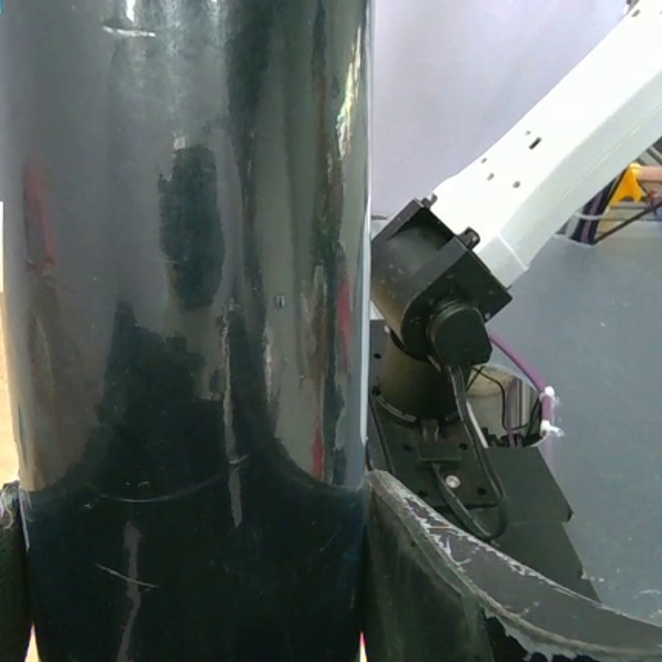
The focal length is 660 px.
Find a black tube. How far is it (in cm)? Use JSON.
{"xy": [176, 108], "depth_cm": 8.3}
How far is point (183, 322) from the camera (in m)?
0.090
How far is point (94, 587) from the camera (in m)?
0.104
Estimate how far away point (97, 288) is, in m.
0.090
